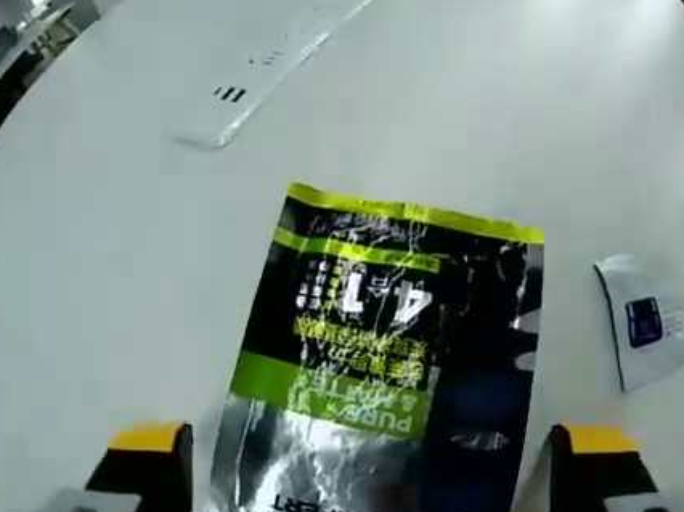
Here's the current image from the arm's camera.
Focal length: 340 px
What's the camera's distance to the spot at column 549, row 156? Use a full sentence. From where the picture was taken, the spot at column 549, row 156 is about 156 mm away.
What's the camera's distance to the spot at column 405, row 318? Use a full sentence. From where the picture was taken, the spot at column 405, row 318 is about 130 mm away.
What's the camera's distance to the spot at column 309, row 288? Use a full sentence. From where the picture was taken, the spot at column 309, row 288 is about 140 mm away.
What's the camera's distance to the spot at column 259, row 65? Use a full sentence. From where the picture was taken, the spot at column 259, row 65 is about 215 mm away.
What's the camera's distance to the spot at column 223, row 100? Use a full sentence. From where the picture was taken, the spot at column 223, row 100 is about 202 mm away.
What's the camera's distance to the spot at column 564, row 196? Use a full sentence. From where the picture was taken, the spot at column 564, row 196 is about 146 mm away.
